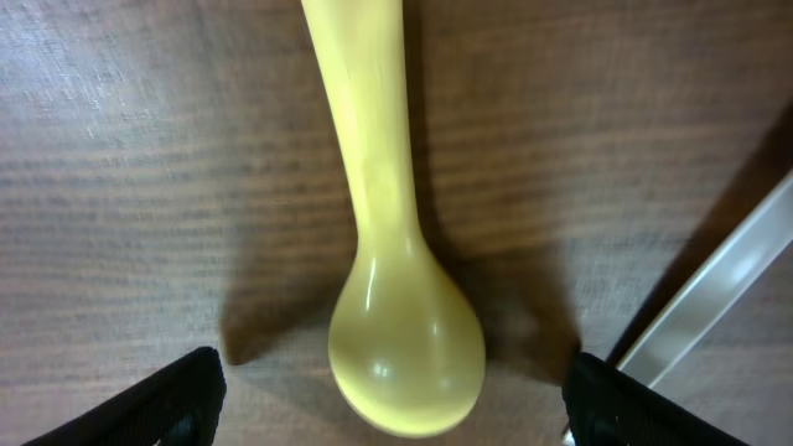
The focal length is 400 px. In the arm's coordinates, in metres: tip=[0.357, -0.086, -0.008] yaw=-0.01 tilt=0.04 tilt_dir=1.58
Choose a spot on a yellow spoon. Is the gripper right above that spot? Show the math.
Yellow spoon: at (405, 346)
Where the gripper would land: (392, 369)
Offset right in the image ≈ 0.003 m
Offset up in the image ≈ 0.011 m
Image right, in the arm's axes = (cos(yaw), sin(yaw)) = (cos(-0.01), sin(-0.01)) = (1.000, -0.010)
Image up, in the arm's axes = (-sin(yaw), cos(yaw)) = (0.010, 1.000)
Move = offset right × image right + offset up × image up = 0.003 × (1.000, -0.010) + 0.011 × (0.010, 1.000) = (0.003, 0.011) m
Goal = tip + move = (0.357, -0.086) + (0.003, 0.011) = (0.360, -0.075) m
Distance to move = √(0.003² + 0.011²) = 0.011 m
Lined up (within 0.02 m)? 0.011 < 0.02, so yes
